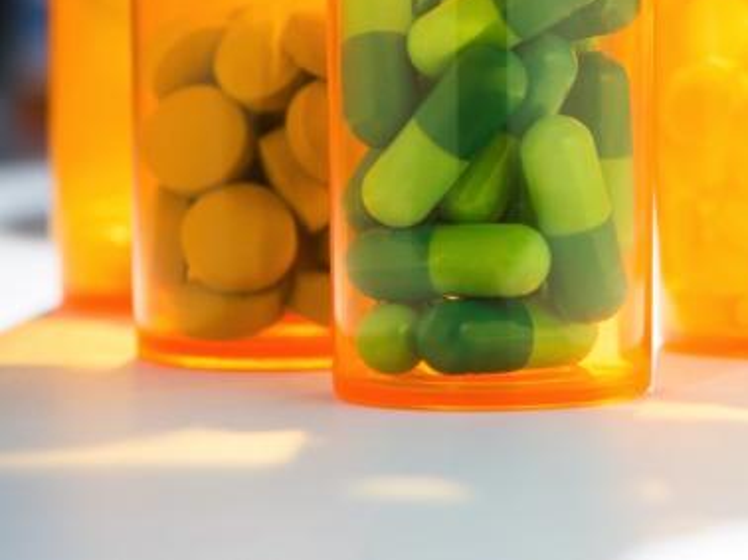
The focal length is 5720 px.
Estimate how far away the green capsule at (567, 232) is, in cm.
55.6
